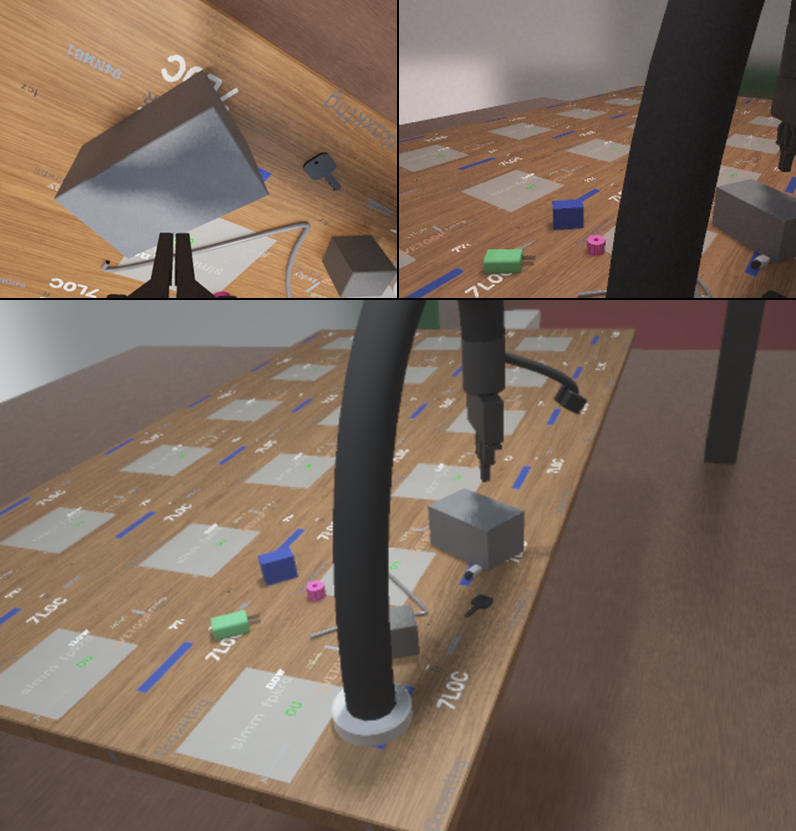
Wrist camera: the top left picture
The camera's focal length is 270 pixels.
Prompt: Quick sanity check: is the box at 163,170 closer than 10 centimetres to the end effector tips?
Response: yes

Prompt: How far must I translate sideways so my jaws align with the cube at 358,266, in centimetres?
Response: right 18.7 centimetres

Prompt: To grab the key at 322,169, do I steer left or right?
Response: right

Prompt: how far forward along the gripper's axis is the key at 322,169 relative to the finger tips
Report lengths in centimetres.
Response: approximately 11.9 centimetres

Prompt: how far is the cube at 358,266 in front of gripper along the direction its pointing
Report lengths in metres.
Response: approximately 0.086 metres

